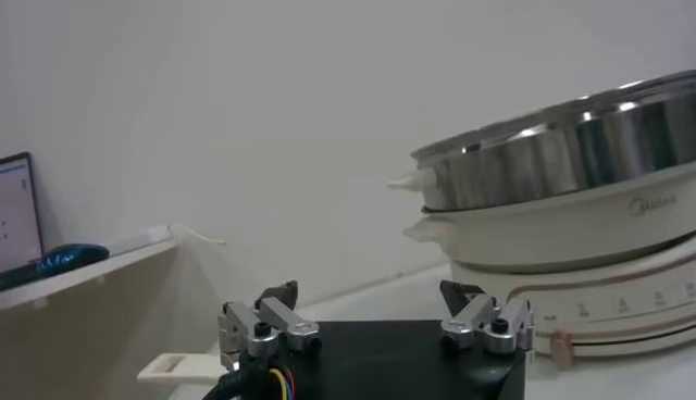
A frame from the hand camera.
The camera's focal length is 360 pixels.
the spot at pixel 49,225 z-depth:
764 millimeters
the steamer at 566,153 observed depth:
285 millimeters
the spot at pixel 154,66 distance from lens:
749 millimeters
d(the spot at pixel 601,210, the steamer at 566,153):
53 millimeters
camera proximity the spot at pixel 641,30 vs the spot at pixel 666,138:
the spot at pixel 666,138
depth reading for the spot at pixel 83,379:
772 millimeters
